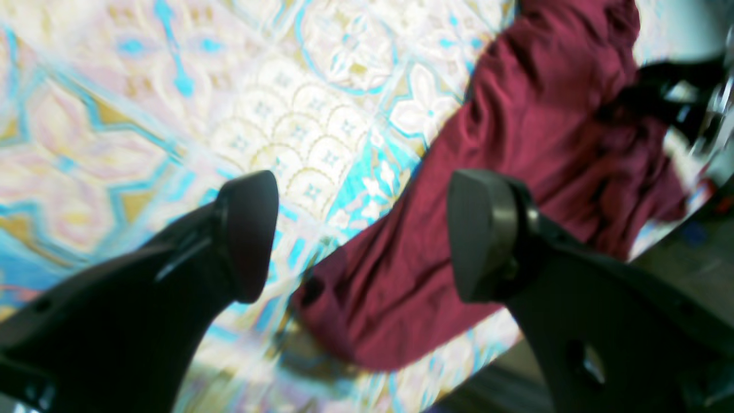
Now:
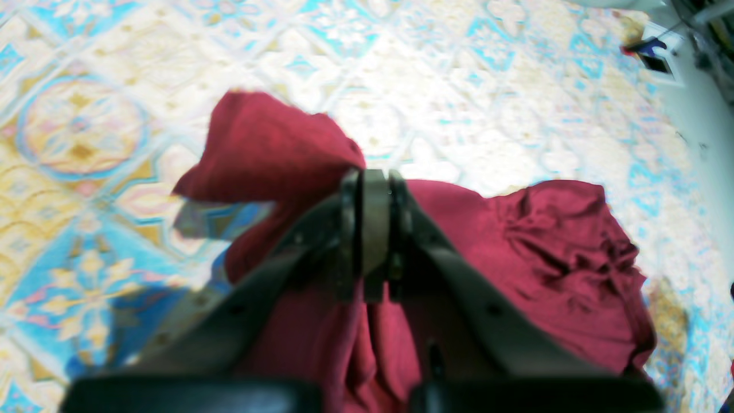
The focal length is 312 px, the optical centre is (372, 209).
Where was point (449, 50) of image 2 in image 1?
out of view
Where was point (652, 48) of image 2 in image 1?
out of view
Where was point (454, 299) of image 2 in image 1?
on the gripper
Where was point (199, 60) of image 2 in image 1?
out of view
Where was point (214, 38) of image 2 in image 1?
out of view
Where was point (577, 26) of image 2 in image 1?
out of view
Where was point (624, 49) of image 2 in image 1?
out of view
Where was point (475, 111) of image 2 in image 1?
out of view
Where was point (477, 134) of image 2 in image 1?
out of view
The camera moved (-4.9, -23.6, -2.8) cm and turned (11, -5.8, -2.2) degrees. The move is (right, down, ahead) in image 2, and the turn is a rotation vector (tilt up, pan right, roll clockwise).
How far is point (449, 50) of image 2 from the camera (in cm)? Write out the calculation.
Match in image 1: out of view, so can't triangulate
Estimated depth ≈ 42.2 cm
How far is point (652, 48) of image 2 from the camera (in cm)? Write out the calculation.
Match in image 1: out of view, so can't triangulate
Estimated depth ≈ 69.0 cm
